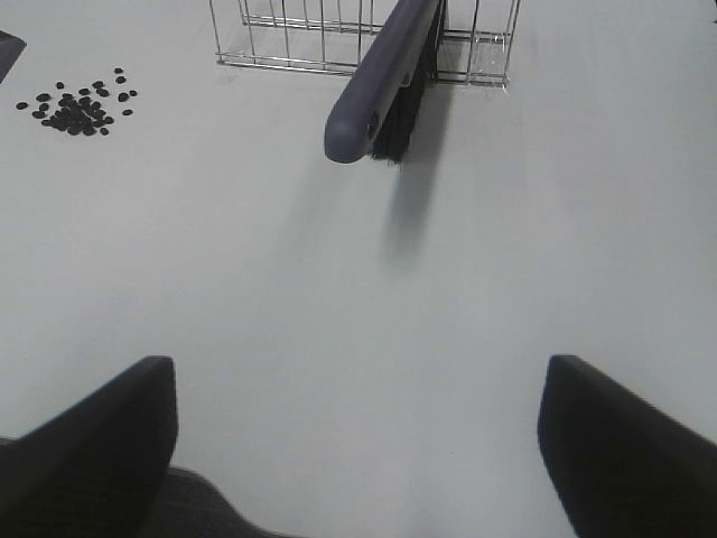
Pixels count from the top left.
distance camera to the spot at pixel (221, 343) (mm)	387
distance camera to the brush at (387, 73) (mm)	360
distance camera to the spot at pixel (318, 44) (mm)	613
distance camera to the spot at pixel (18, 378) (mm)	373
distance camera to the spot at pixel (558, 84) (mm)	566
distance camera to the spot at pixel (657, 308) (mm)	403
